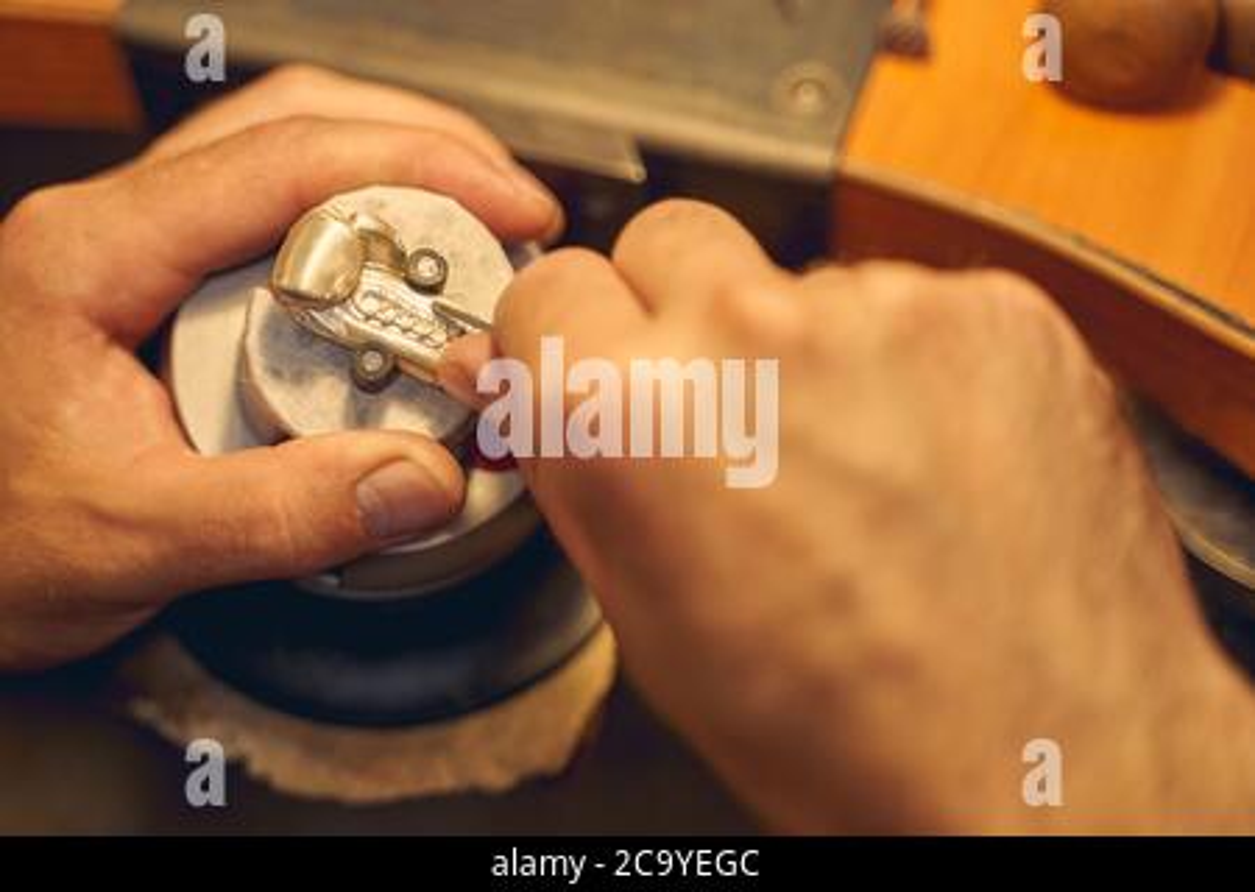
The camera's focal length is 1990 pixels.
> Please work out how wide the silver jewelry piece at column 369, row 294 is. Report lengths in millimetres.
19 mm
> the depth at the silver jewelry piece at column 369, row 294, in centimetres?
31.4 cm
